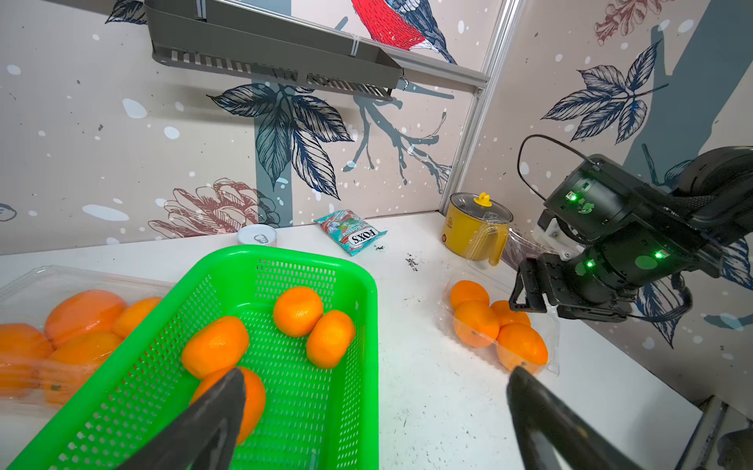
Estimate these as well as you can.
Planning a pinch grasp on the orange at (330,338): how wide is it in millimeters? 53 millimeters.
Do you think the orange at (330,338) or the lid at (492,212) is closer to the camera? The orange.
